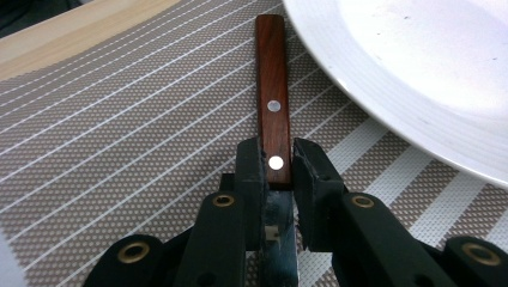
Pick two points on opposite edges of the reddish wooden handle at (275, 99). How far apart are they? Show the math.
Physical size ≈ 1.2 cm
Endpoints: (258, 101), (288, 99)
Size in the image = √((288 − 258)² + (101 − 99)²) = 30 px
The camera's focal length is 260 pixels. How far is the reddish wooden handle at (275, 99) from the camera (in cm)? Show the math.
Distance from the camera = focal length × physical size ÷ size in the image = 260 × 1.2 ÷ 30 = 10.4 cm
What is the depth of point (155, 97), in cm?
12.8
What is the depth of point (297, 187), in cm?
8.7
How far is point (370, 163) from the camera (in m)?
0.118
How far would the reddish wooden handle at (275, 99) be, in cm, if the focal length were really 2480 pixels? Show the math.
Distance from the camera = focal length × physical size ÷ size in the image = 2480 × 1.2 ÷ 30 = 99.2 cm
